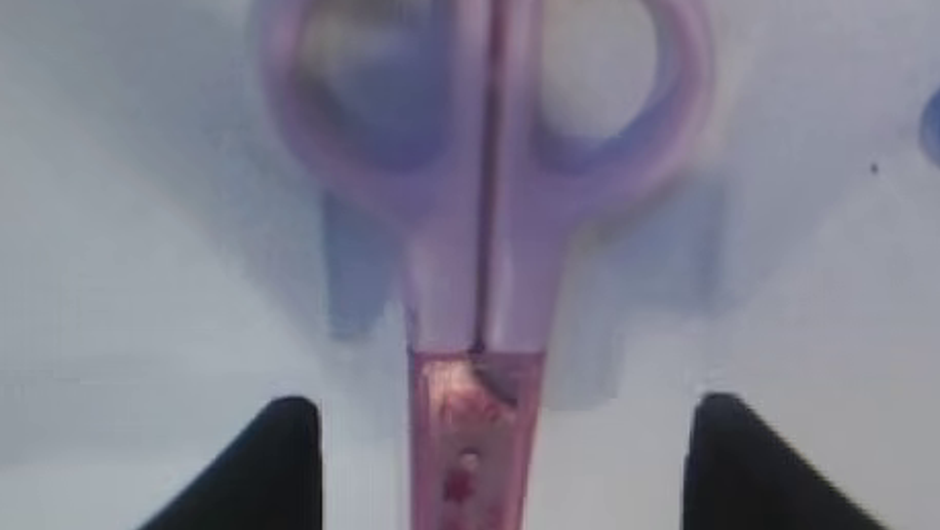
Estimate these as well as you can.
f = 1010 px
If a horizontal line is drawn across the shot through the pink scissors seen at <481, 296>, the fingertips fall below it.
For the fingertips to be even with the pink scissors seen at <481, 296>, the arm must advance 2 centimeters.
